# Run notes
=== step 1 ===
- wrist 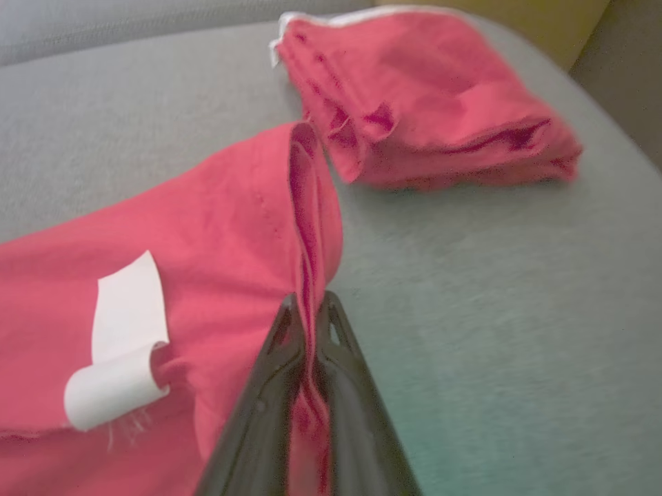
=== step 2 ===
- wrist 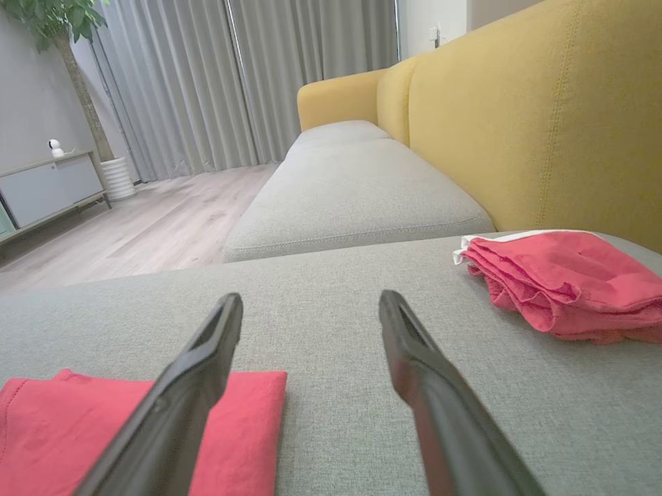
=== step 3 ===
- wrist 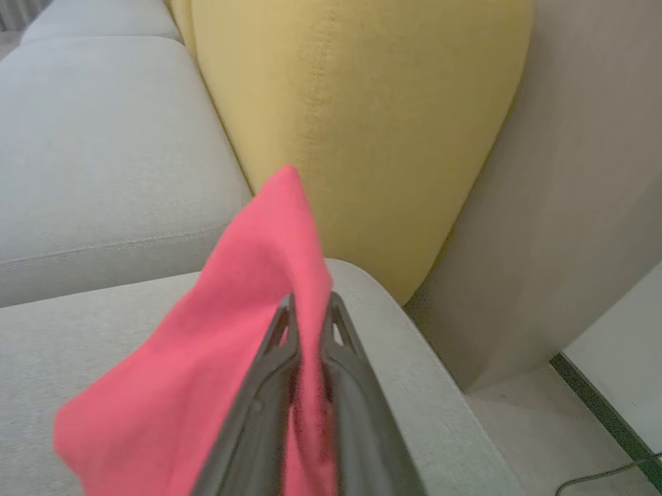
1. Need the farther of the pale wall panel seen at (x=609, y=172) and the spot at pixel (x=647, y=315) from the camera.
That would be the spot at pixel (x=647, y=315).
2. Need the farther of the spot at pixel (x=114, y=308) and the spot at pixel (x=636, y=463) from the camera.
That would be the spot at pixel (x=636, y=463).
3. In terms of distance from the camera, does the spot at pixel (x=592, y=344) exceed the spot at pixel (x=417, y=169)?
Yes
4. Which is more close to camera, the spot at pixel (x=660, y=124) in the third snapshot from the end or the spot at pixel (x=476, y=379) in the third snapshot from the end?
the spot at pixel (x=476, y=379) in the third snapshot from the end
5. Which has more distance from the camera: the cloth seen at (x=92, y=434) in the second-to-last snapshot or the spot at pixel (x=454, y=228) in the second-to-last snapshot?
The spot at pixel (x=454, y=228) in the second-to-last snapshot.
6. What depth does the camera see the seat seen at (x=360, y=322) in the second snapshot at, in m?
0.314 meters from the camera.
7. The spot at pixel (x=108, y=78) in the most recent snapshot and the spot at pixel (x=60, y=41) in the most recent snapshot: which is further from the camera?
Probably the spot at pixel (x=60, y=41) in the most recent snapshot.
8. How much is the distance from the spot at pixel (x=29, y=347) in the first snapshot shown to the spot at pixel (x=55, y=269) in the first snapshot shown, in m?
About 0.034 meters, straight-line.
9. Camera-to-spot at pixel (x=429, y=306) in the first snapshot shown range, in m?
Roughly 0.166 meters.
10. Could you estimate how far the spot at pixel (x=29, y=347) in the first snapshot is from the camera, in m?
Somewhere near 0.126 meters.
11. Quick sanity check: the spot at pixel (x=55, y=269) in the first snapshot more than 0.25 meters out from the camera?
No
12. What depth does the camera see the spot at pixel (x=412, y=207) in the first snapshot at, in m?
The spot at pixel (x=412, y=207) in the first snapshot sits about 0.197 meters away.
